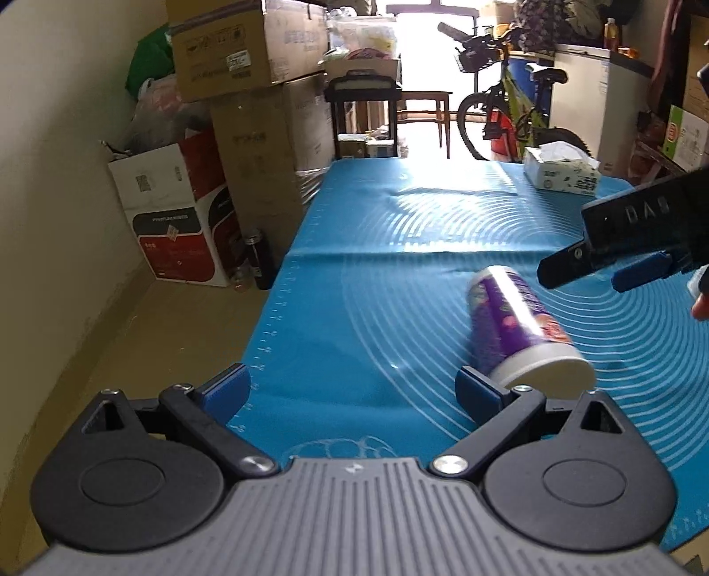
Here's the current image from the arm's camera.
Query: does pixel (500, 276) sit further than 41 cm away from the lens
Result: No.
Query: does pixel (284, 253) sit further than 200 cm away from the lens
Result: No.
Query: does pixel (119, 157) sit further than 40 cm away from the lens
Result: Yes.
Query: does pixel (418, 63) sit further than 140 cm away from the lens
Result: Yes.
